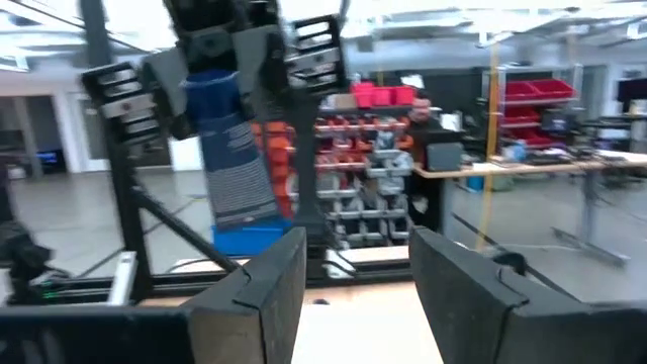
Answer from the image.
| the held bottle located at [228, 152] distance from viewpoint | 195 mm |
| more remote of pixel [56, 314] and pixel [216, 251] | pixel [216, 251] |
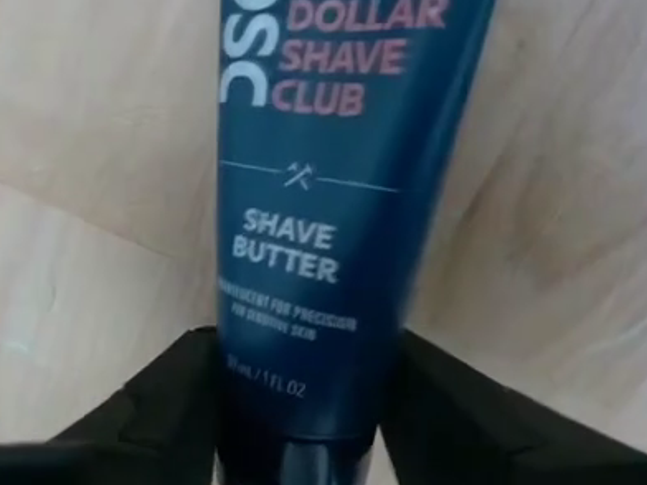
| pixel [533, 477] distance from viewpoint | 59 mm |
